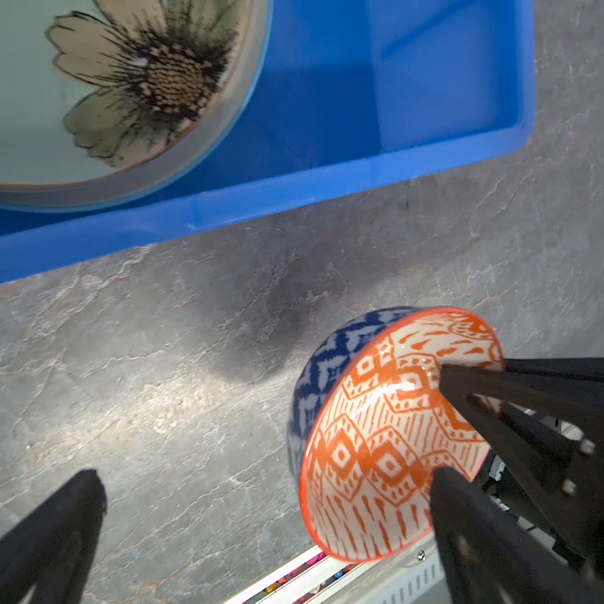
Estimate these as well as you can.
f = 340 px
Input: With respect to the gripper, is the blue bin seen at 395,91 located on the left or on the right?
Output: The answer is right.
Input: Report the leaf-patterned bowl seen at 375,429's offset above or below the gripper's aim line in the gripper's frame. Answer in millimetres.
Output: Move 68 mm down.
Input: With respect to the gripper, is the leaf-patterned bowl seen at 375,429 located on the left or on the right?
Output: The answer is right.
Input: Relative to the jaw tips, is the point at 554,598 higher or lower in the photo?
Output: In the photo, the point at 554,598 appears lower than the jaw tips.
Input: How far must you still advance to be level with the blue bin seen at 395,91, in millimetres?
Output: About 198 mm along the axis.
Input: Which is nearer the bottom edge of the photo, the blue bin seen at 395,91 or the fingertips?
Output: The fingertips are closer to the bottom edge than the blue bin seen at 395,91.
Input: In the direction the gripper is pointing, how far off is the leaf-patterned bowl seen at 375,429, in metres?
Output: The leaf-patterned bowl seen at 375,429: 0.086 m.
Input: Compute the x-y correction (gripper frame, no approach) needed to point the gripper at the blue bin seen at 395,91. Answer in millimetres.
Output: It's 95 mm right and 101 mm up in the gripper's frame.
